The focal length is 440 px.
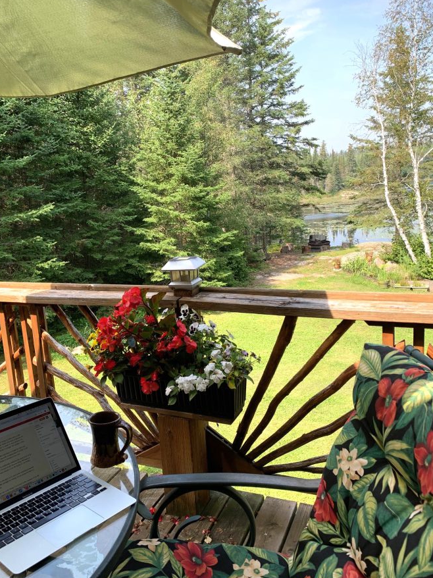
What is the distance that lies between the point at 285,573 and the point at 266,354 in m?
5.87

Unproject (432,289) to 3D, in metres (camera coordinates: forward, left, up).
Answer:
(9.46, -4.52, -0.01)

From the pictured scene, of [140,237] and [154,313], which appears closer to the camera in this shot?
[154,313]

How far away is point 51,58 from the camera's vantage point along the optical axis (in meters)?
1.02

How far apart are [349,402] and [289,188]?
7834 mm

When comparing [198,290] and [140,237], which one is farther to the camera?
[140,237]

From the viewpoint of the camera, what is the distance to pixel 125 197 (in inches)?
343

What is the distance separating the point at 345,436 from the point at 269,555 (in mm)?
367

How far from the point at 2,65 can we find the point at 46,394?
67.0 inches

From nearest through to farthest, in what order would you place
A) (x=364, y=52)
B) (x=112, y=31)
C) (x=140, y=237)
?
(x=112, y=31)
(x=140, y=237)
(x=364, y=52)

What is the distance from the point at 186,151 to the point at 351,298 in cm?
789

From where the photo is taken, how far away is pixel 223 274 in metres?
9.24

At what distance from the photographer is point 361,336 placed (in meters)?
7.83

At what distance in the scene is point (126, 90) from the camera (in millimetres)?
10606

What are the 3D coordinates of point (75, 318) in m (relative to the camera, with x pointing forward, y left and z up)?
(8.05, 2.59, -0.54)

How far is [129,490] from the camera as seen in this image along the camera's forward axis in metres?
1.00

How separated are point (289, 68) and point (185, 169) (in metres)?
5.21

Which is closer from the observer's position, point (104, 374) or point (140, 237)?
point (104, 374)

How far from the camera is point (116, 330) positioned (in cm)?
156

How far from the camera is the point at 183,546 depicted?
3.56ft

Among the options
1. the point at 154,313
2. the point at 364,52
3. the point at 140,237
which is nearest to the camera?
the point at 154,313

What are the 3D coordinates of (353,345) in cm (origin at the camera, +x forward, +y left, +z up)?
(727, -221, -91)

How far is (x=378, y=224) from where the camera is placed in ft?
36.6
